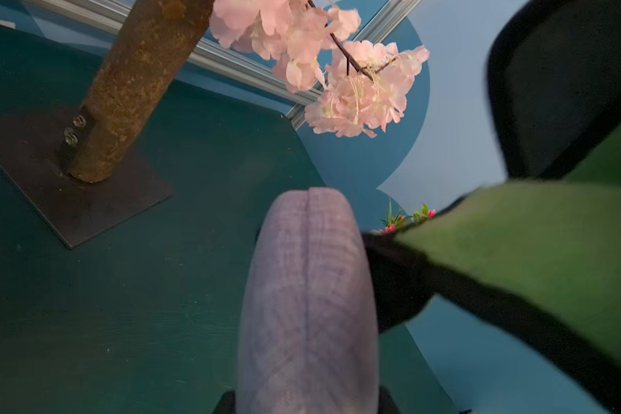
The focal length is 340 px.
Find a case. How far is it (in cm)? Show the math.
Location: (307, 320)
Edge pixels: (238, 333), (378, 333)
Size in the image = 378 - 238 = 140 px
Real size ≈ 3.2 cm
Distance = focal length × real size / size in the image = 340 × 3.2 / 140 = 7.8 cm
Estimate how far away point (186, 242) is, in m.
0.39
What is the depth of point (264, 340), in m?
0.07
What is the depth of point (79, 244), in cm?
30.9
